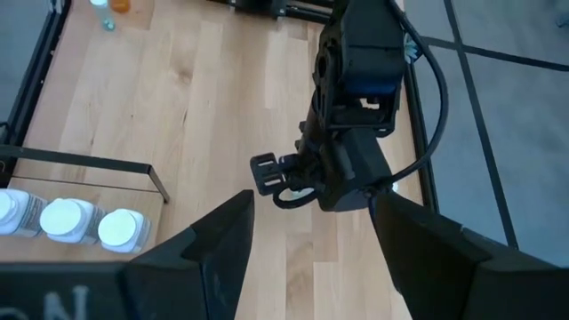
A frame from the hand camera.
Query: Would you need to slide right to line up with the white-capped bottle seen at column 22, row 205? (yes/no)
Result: No.
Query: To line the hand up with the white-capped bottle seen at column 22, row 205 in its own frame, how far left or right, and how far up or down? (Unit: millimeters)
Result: 309 millimeters to the left and 110 millimeters down.
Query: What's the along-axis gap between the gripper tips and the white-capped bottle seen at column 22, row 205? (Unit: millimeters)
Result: ~191 millimeters.
